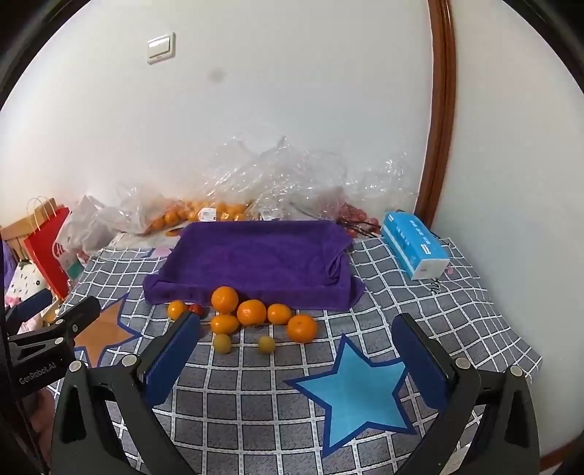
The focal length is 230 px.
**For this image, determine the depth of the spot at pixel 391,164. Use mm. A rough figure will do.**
517

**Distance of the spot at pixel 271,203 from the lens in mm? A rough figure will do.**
515

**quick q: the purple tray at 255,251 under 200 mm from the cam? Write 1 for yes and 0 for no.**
0

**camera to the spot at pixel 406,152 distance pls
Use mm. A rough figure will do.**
573

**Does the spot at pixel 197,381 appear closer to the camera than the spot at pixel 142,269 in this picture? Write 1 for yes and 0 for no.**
1

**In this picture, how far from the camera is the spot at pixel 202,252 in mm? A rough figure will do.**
448

